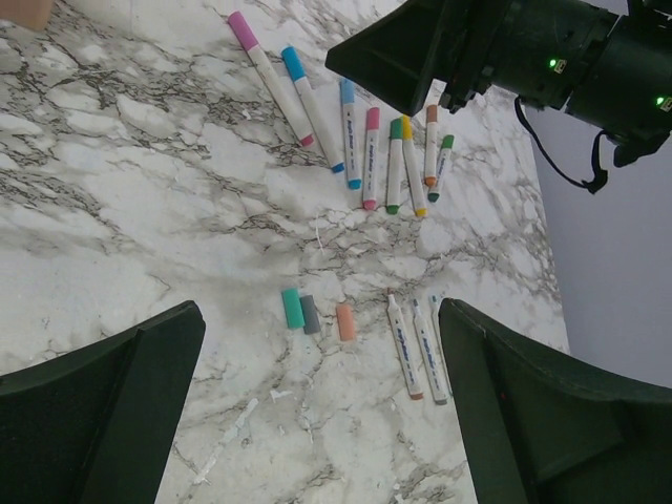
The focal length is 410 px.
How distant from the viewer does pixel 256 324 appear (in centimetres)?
30.4

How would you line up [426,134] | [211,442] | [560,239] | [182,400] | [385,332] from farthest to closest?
1. [560,239]
2. [426,134]
3. [385,332]
4. [211,442]
5. [182,400]

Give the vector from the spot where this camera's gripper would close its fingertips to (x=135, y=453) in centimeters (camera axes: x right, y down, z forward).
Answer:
(-4.3, 2.9, -4.9)

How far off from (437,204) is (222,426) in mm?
363

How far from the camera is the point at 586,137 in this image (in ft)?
2.561

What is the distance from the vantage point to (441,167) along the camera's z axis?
52.6 cm

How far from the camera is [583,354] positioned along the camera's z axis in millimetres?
742

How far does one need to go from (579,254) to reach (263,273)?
2.188 feet

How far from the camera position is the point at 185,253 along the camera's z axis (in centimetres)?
27.7

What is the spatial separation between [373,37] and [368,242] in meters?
0.193

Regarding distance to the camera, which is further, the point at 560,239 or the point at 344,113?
the point at 560,239

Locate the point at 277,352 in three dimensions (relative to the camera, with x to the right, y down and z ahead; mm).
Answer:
(-47, 71, 311)

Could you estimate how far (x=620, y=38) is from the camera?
0.215m

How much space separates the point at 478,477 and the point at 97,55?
12.32 inches

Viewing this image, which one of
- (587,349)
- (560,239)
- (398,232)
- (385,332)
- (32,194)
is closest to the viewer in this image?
(32,194)

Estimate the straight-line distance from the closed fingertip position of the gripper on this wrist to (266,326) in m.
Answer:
0.169

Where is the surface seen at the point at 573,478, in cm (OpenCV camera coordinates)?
(3.9, 3.7, 6.9)

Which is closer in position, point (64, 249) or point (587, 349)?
point (64, 249)

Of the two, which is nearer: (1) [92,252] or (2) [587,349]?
(1) [92,252]

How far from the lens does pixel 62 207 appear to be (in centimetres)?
23.3

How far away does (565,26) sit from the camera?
223mm

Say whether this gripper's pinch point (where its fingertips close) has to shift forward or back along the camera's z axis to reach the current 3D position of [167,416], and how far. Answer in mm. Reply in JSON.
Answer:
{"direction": "back", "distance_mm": 31}

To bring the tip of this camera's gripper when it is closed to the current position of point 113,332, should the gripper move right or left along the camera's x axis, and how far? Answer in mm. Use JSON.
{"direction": "left", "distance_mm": 124}

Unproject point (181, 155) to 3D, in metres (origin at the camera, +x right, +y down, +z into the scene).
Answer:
(-0.112, -0.072, 0.290)

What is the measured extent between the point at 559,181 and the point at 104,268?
2.656ft

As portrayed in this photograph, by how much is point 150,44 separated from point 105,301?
18.6 centimetres

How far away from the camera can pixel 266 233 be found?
327mm
